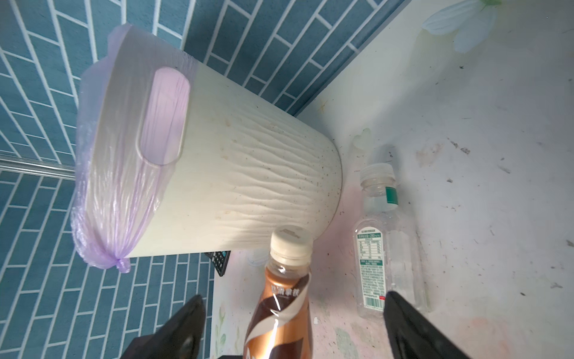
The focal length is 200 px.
> If I put my fingers on the left side of the frosted white-capped bottle seen at <387, 257>, from the camera's view, are they between the frosted white-capped bottle seen at <387, 257> and the brown NESCAFE bottle seen at <279, 337>?
yes
> If this camera image were flipped horizontally once, which side of the brown NESCAFE bottle seen at <279, 337> would the frosted white-capped bottle seen at <387, 257> be on: left or right?
left
